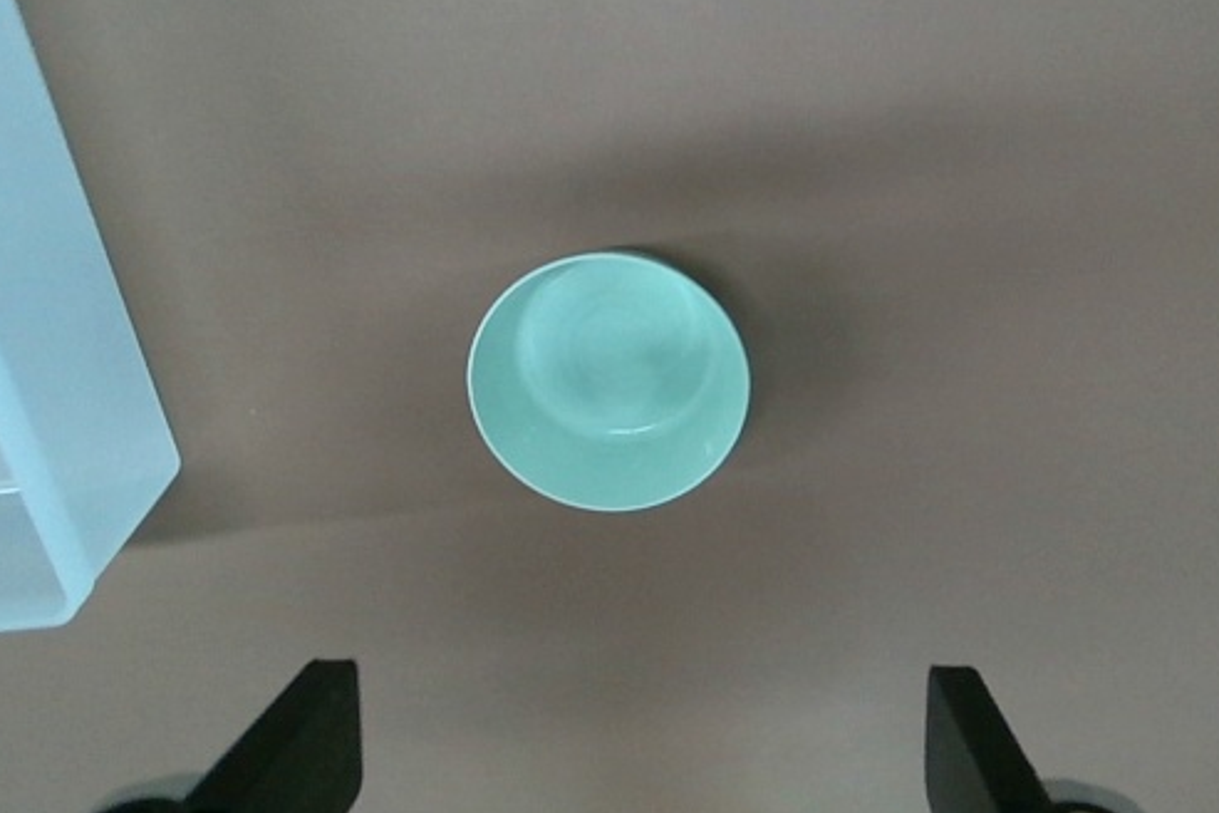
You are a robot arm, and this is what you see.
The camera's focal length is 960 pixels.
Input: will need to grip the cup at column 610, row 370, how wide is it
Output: 12.5 centimetres, roughly.
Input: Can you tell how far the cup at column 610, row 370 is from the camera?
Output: It's roughly 45.8 centimetres from the lens.
